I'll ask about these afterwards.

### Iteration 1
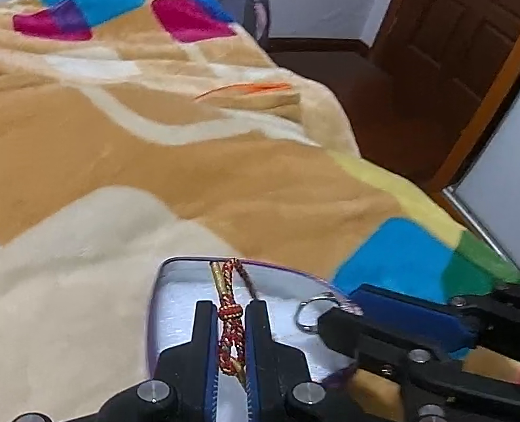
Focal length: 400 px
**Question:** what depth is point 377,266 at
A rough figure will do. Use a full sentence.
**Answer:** Point 377,266 sits 10 inches from the camera.

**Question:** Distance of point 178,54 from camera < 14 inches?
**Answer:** No.

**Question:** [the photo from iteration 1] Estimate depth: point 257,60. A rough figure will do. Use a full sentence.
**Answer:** The range from the camera to point 257,60 is 22 inches.

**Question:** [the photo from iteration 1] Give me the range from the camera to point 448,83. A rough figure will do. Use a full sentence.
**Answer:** The picture puts point 448,83 at a depth of 67 inches.


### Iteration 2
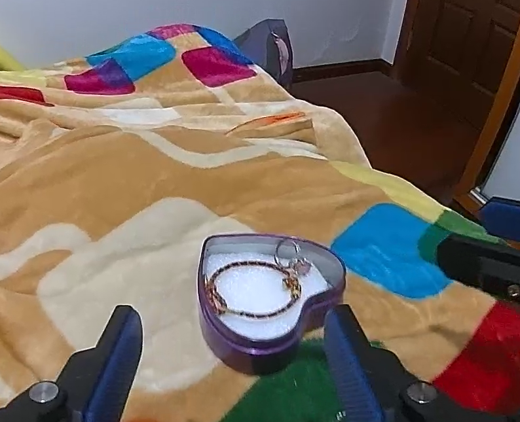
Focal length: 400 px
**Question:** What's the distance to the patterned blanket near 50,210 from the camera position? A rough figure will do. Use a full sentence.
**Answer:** Looking through the camera, the patterned blanket near 50,210 is about 12 inches away.

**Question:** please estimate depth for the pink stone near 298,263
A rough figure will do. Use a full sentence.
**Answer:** The distance between the camera and the pink stone near 298,263 comes out to 11 inches.


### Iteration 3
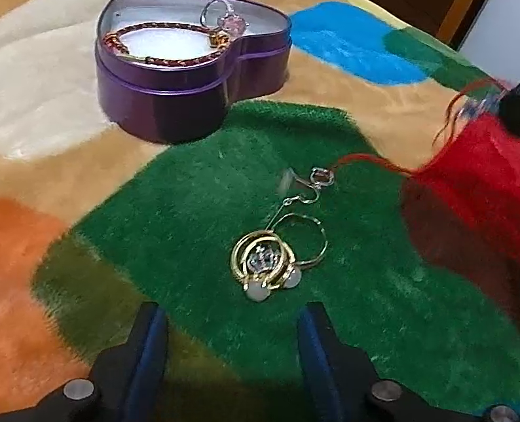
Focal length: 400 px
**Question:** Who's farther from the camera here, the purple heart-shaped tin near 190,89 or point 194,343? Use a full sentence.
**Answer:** Of the purple heart-shaped tin near 190,89 and point 194,343, the more remote from the camera is the purple heart-shaped tin near 190,89.

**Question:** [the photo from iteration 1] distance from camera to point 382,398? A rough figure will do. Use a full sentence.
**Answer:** The camera depth at point 382,398 is 7 inches.

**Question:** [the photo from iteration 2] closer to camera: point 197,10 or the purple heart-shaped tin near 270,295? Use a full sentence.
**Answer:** Of the purple heart-shaped tin near 270,295 and point 197,10, the one nearer the lens is the purple heart-shaped tin near 270,295.

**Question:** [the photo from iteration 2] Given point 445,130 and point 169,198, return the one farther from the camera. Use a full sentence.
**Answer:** Ranking point 445,130 and point 169,198 by depth, the farther comes out as point 445,130.

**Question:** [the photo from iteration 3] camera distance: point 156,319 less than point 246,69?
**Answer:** Yes.

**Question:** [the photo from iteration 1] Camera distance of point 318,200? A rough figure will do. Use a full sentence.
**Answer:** The distance between the lens and point 318,200 is 11 inches.

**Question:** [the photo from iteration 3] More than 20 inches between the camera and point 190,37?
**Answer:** No.

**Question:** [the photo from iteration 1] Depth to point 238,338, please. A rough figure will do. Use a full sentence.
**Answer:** From the lens, point 238,338 is about 5 inches away.

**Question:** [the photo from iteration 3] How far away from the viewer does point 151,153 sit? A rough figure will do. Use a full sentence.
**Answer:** The depth of point 151,153 is 6 inches.

